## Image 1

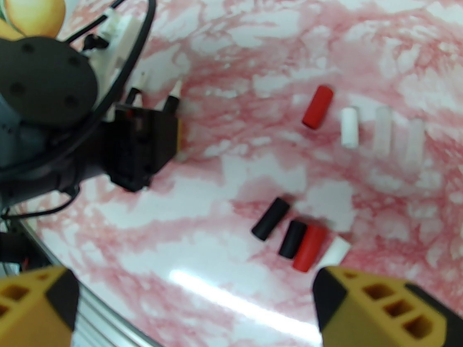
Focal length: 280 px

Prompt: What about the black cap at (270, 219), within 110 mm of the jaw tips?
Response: nope

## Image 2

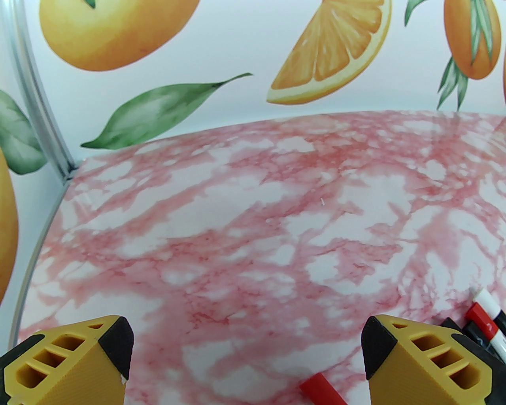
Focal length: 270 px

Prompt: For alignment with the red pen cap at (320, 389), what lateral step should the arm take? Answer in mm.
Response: right by 49

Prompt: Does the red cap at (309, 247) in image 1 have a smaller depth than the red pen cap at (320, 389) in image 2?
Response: nope

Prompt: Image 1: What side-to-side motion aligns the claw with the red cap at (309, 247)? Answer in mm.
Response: right by 85

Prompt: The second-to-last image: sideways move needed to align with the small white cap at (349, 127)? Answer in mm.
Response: right by 121

